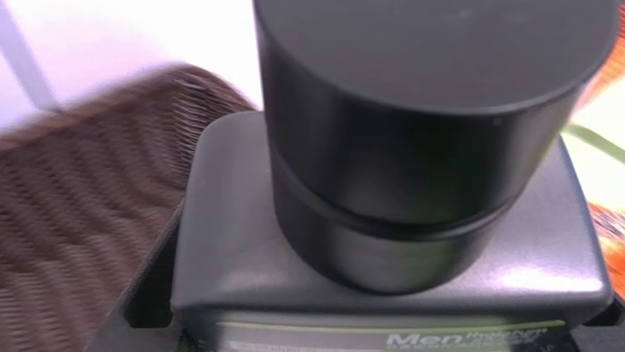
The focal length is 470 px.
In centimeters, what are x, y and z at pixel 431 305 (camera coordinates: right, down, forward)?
(1.8, 1.9, 6.8)

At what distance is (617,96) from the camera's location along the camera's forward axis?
488 mm

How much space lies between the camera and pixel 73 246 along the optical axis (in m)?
0.362

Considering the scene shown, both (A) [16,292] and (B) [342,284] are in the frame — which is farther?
(A) [16,292]

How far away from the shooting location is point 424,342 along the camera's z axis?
7.9 centimetres

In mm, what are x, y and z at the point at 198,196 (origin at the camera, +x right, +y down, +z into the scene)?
(-19, 3, 80)

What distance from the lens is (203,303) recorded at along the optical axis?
0.230ft

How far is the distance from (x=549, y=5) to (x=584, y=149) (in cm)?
44.8

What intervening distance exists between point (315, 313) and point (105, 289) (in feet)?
1.027

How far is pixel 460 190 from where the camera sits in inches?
1.96

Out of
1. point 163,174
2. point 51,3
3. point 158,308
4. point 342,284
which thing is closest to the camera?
point 342,284

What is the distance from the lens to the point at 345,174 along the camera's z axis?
0.167ft

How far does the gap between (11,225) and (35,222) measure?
15 millimetres

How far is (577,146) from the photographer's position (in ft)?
1.431

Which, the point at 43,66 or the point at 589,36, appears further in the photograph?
the point at 43,66

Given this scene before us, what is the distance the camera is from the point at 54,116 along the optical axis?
311 mm

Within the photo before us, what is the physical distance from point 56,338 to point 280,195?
12.40 inches

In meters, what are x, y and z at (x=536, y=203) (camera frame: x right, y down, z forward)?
(0.037, 0.005, 0.077)

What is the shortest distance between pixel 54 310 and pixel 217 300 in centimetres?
31.5

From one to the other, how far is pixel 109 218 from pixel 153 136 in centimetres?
7.7

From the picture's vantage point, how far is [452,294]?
0.225 ft

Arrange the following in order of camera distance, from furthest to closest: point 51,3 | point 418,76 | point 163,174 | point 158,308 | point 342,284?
point 163,174 → point 51,3 → point 158,308 → point 342,284 → point 418,76
